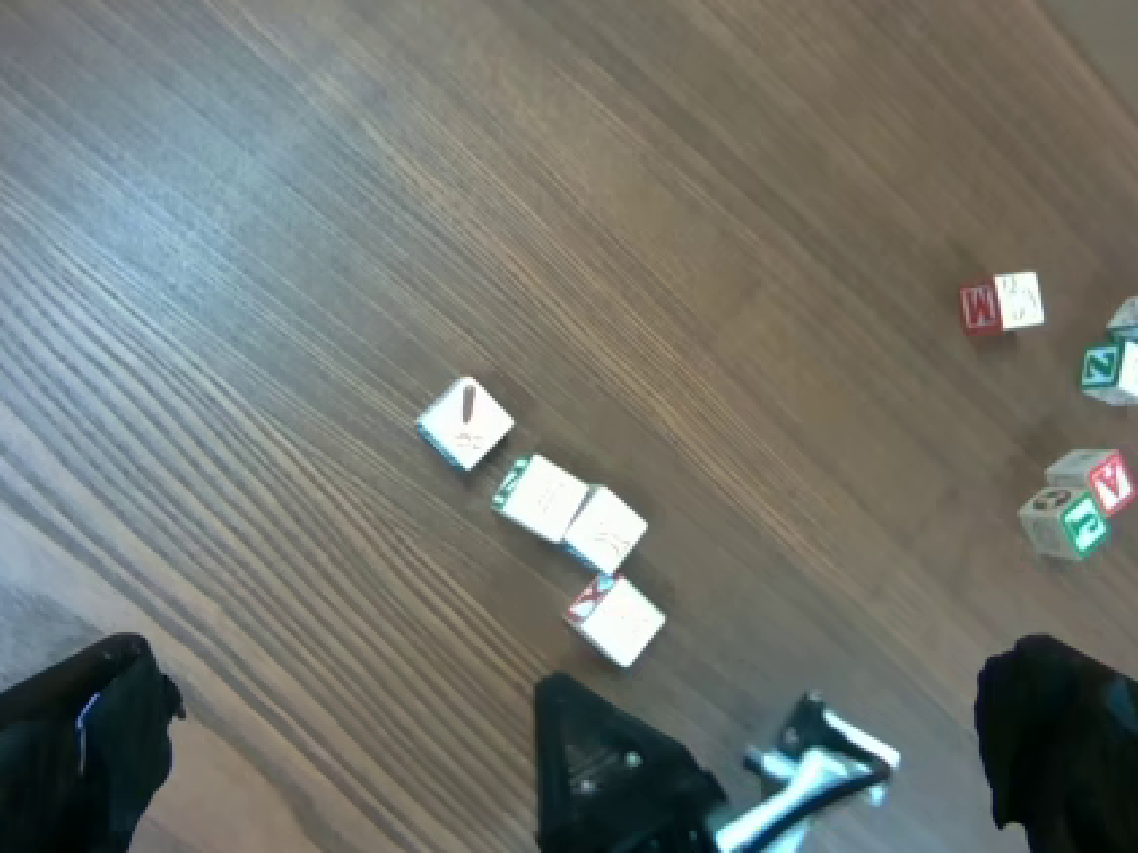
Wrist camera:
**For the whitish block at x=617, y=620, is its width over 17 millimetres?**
yes

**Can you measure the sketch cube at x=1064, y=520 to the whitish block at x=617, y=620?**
about 269 millimetres

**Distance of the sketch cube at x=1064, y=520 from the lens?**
about 484 millimetres

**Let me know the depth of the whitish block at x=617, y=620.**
about 397 millimetres

